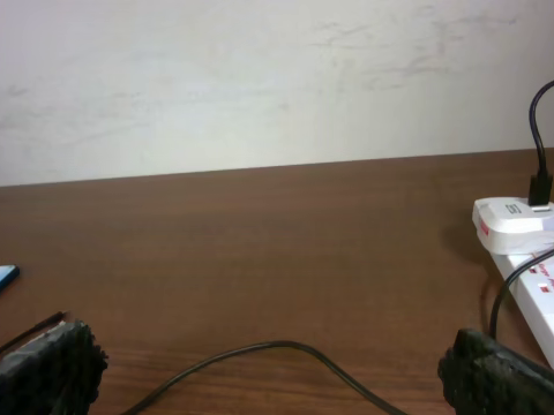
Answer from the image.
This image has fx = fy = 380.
Checking: how far is pixel (353, 236) from my camera right now?
[A] 0.43 m [B] 0.75 m [C] 0.25 m [D] 0.14 m
Answer: [A]
Let me know the depth of pixel (57, 271).
[A] 0.11 m [B] 0.22 m [C] 0.06 m [D] 0.45 m
Answer: [D]
From the camera, how far is pixel (200, 259)?
[A] 0.89 m [B] 0.21 m [C] 0.10 m [D] 0.43 m
Answer: [D]
